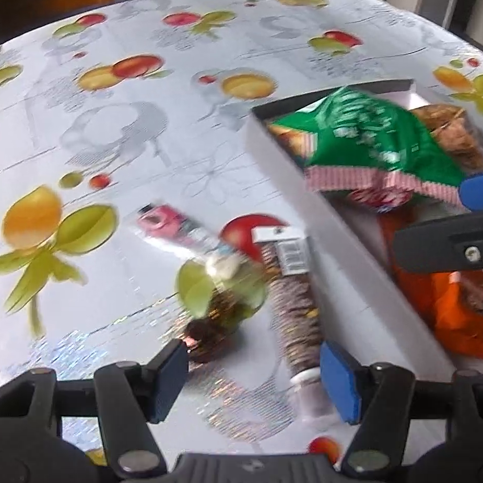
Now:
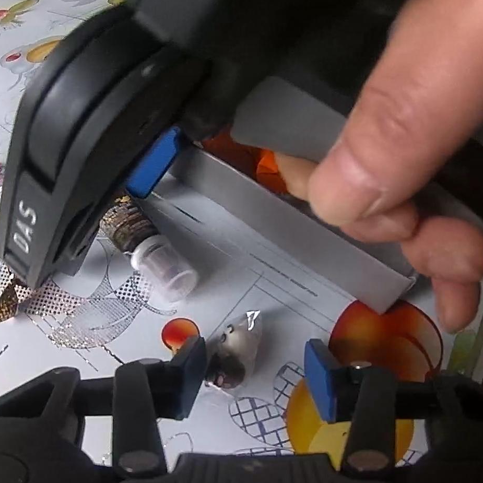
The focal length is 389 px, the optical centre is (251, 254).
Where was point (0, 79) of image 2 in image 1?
[191, 102]
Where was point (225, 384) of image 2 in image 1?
out of view
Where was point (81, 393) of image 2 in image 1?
on the gripper
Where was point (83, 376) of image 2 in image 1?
hidden
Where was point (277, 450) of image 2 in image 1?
out of view
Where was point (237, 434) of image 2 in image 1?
out of view
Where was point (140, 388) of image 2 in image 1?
on the gripper
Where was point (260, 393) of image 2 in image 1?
out of view
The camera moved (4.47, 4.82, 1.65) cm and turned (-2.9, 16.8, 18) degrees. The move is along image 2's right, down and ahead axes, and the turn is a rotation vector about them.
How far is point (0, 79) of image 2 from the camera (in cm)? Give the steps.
In image 1: (191, 102)
Lens distortion: too large to triangulate
Depth ≈ 29.0 cm
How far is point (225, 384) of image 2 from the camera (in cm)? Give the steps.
In image 1: out of view, so can't triangulate
Depth ≈ 15.1 cm
